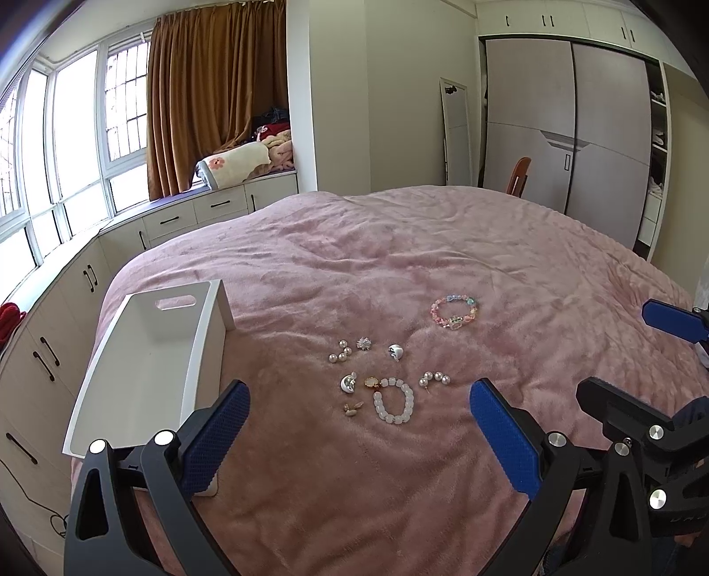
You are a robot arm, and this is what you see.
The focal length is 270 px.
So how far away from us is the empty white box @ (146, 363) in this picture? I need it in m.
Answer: 0.350 metres
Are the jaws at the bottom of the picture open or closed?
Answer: The jaws are open.
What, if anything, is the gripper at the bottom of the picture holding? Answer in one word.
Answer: Nothing
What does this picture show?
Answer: A bedroom with small pieces of jewellery and a white tray laid out on a pink bedspread, with cupboards and windows around the bed.
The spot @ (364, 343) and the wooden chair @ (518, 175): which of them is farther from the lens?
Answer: The wooden chair
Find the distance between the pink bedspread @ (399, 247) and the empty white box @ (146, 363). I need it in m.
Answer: 0.541 metres
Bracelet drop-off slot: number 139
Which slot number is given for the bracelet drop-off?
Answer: Number 139
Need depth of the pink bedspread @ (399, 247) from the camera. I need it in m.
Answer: 0.569 metres
